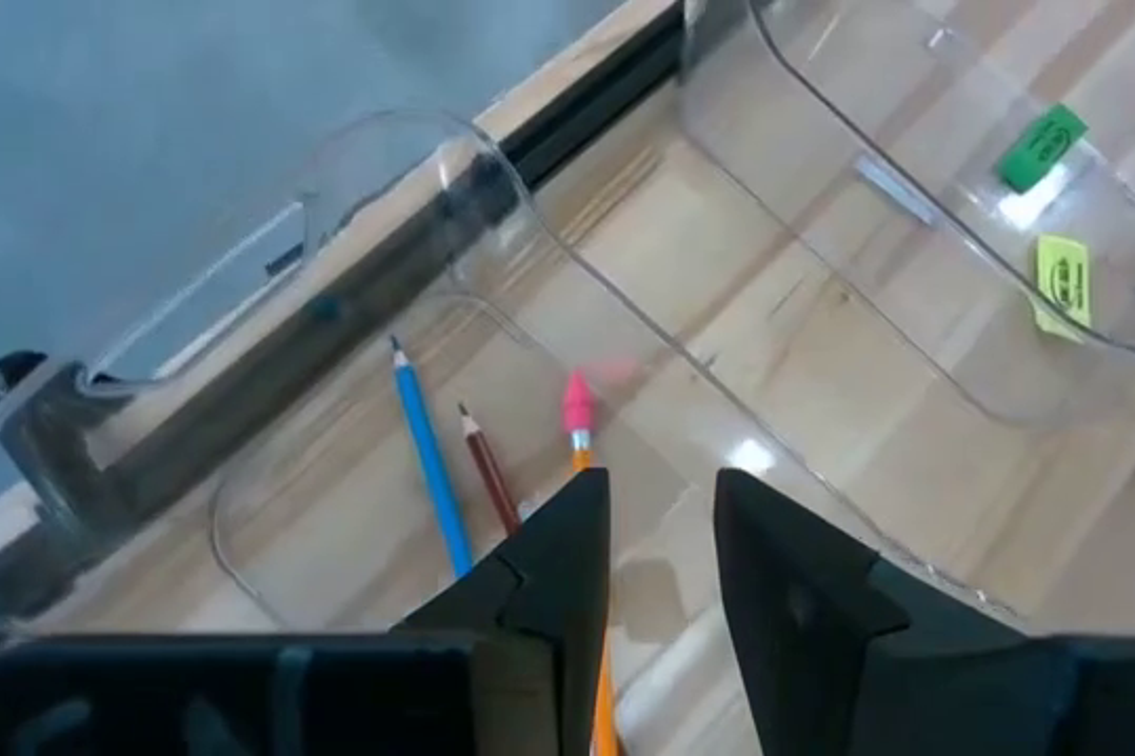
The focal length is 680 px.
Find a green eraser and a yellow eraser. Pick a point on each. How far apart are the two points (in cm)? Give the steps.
Green eraser: at (1053, 133), depth ≈ 32.9 cm
Yellow eraser: at (1062, 253), depth ≈ 32.2 cm
Difference across the image ≈ 6.0 cm
Depth difference = 32.9 − 32.2 = 0.7 cm
Straight-line distance = √(difference across the image² + depth difference²) = √(6.0² + 0.7²) = 6.0 cm
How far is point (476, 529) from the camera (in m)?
0.269
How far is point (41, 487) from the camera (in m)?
0.225
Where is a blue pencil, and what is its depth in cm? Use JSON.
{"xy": [407, 380], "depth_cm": 27.3}
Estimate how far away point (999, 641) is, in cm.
5.8
